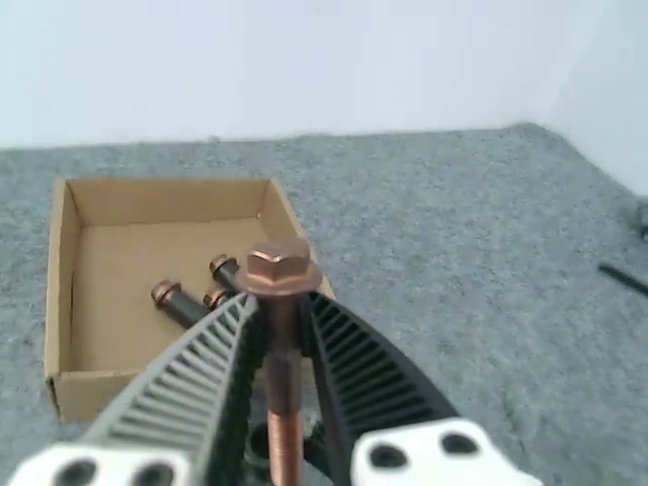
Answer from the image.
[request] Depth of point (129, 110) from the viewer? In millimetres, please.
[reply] 395 mm
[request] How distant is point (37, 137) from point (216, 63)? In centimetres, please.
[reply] 15.9 cm
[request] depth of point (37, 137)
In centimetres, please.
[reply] 37.3 cm
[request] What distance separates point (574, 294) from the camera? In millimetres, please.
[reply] 405 mm
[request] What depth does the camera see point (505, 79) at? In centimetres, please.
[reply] 60.2 cm
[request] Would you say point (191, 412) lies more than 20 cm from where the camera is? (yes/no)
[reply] no
